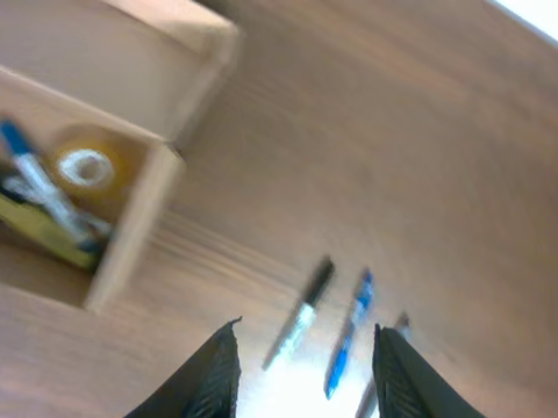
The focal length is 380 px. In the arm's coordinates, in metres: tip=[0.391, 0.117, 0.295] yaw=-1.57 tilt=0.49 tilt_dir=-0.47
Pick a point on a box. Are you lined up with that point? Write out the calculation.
Box: at (116, 65)
Spot straight below the gripper: (238, 242)
Gap right in the picture ≈ -0.103 m
Gap up in the picture ≈ 0.150 m
Picture right, in the arm's axes = (cos(yaw), sin(yaw)) = (cos(-1.57), sin(-1.57)) = (0.001, -1.000)
Picture up, in the arm's axes = (-sin(yaw), cos(yaw)) = (1.000, 0.001)
Move = gap right × picture right + gap up × picture up = -0.103 × (0.001, -1.000) + 0.150 × (1.000, 0.001) = (0.150, 0.103) m
Target = tip + move = (0.391, 0.117) + (0.150, 0.103) = (0.541, 0.220) m
Distance to move = √(0.150² + 0.103²) = 0.182 m
Lined up (within 0.02 m)? 0.182 ≥ 0.02, so no
